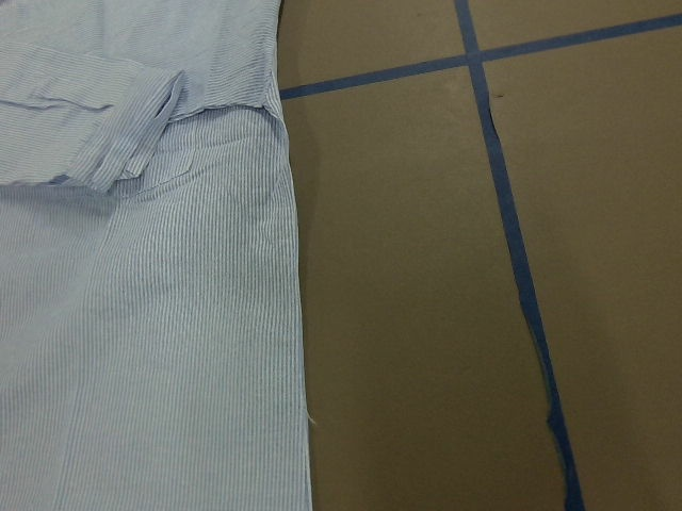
(1) quick q: the surface at <76, 148> under 22 centimetres from the cam? True or false?
Solution: False.
(2) Tell me the distance from the viewpoint to the surface at <628, 381>. Answer in cm. A rough figure will do. Answer in a sentence.
Solution: From where the picture was taken, the surface at <628, 381> is about 27 centimetres away.
(3) what depth is the surface at <394, 233> at
Answer in cm. A rough figure will do. Answer in a sentence.
Solution: From the lens, the surface at <394, 233> is about 32 centimetres away.
(4) Need depth of the surface at <638, 261> from the camera. Answer in cm. A rough figure will do. Answer in a sentence.
Solution: The surface at <638, 261> appears at a camera distance of 29 centimetres.
(5) The surface at <301, 364> is less than 60 centimetres from camera, true? True or false?
Solution: True.
(6) Please tell me the depth of the surface at <371, 237> as seen from the camera. Answer in cm. A rough figure will do. Answer in a sentence.
Solution: The scene depth at the surface at <371, 237> is 33 centimetres.
